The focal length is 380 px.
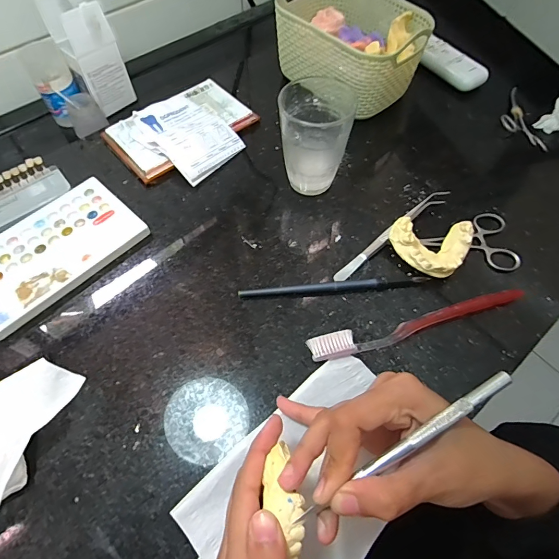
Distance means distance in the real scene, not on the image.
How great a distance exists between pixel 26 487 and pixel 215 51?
59.0cm

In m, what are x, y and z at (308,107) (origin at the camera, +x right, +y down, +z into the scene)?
(0.028, -0.164, 0.359)

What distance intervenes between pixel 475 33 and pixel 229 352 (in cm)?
64.6

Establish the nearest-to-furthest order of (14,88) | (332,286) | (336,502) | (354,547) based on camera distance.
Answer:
1. (336,502)
2. (354,547)
3. (332,286)
4. (14,88)

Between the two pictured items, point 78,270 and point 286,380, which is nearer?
point 286,380

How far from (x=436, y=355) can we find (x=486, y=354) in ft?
0.133

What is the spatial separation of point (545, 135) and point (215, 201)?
41.5cm

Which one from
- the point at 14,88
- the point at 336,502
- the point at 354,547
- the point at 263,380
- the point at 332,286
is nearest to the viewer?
the point at 336,502

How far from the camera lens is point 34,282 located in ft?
1.073

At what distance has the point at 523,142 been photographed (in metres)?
0.441

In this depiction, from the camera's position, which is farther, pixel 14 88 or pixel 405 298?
pixel 14 88

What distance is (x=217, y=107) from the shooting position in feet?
1.443

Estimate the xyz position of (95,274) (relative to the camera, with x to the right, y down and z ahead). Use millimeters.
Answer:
(-167, -5, 343)

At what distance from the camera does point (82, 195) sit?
14.85 inches

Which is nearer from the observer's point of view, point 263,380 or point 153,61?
point 263,380

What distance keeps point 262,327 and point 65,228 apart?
0.696 ft

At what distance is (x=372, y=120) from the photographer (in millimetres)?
464

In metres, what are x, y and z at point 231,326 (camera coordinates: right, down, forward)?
(-0.040, 0.039, 0.319)

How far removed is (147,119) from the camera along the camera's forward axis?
40.2 centimetres

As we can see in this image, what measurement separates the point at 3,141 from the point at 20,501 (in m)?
0.461

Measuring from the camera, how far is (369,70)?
1.262 feet

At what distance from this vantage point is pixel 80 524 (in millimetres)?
249

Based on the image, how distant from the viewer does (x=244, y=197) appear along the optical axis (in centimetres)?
39.0
